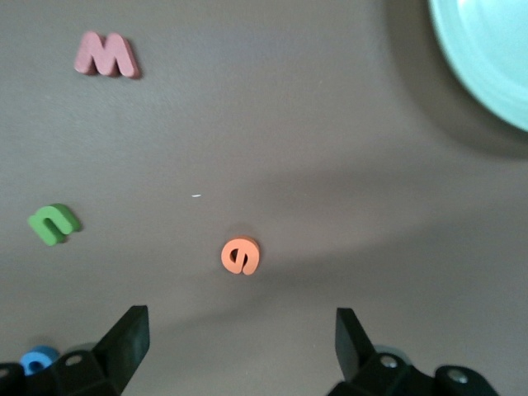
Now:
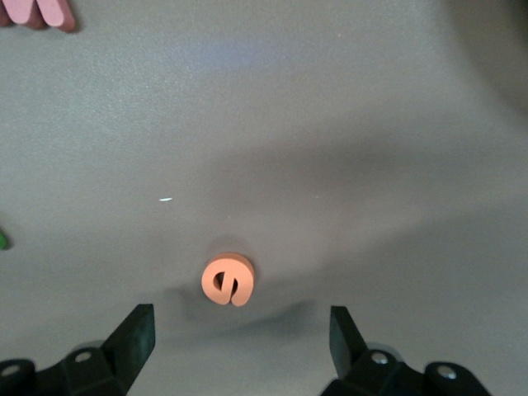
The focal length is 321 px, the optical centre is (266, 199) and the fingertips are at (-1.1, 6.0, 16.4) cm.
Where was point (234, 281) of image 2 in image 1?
[245, 256]
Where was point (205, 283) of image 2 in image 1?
[223, 257]
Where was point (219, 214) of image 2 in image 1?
[235, 207]
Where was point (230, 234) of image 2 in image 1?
[244, 222]
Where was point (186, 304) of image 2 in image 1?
[208, 273]
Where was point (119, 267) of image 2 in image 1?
[159, 245]
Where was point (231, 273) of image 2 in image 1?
[243, 250]
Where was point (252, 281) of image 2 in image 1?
[258, 257]
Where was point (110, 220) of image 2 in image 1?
[155, 210]
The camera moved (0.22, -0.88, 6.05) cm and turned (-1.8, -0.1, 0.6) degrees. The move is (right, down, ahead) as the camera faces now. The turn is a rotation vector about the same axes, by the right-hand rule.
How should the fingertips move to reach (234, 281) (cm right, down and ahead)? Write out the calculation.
In image 1: (245, 256)
Lens distortion: small
Corrected for the turn = (245, 256) rotated by (1.8, 0.1, -0.6) degrees = (246, 246)
Shift in y = 246 − 281 = -35 px
Pixels from centre = 246 − 199 = 47 px
Depth = (focal length × move down − pixels from centre × move ahead) ÷ shift = (321 × (-0.88) − 47 × 6.05) ÷ (-35) = (-282.48 − 284.35) ÷ (-35) = -566.83 ÷ (-35) = 16.2 cm
Right of the camera = (x − centre x) × depth ÷ focal length = (234 − 266) × 16.2 ÷ 321 = -1.6 cm
Down from the camera = (y − centre y) × depth ÷ focal length = (281 − 199) × 16.2 ÷ 321 = 4.1 cm
Offset = (right, down, depth) − fingertips = (-1.6, 4.1, 16.2) − (-1.1, 6.0, 16.4) = (-0.5, -1.9, -0.2) cm
Between the fingers? maybe
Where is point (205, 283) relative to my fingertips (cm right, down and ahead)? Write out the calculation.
In image 1: (223, 257)
Lens distortion: small
Corrected for the turn = (223, 257) rotated by (1.8, 0.1, -0.6) degrees = (224, 247)
Shift in y = 247 − 283 = -36 px
Pixels from centre = 247 − 199 = 48 px
Depth = (focal length × move down − pixels from centre × move ahead) ÷ shift = (321 × (-0.88) − 48 × 6.05) ÷ (-36) = (-282.48 − 290.4) ÷ (-36) = -572.88 ÷ (-36) = 15.9 cm
Right of the camera = (x − centre x) × depth ÷ focal length = (205 − 266) × 15.9 ÷ 321 = -3.0 cm
Down from the camera = (y − centre y) × depth ÷ focal length = (283 − 199) × 15.9 ÷ 321 = 4.2 cm
Offset = (right, down, depth) − fingertips = (-3.0, 4.2, 15.9) − (-1.1, 6.0, 16.4) = (-1.9, -1.8, -0.5) cm
Between the fingers? no
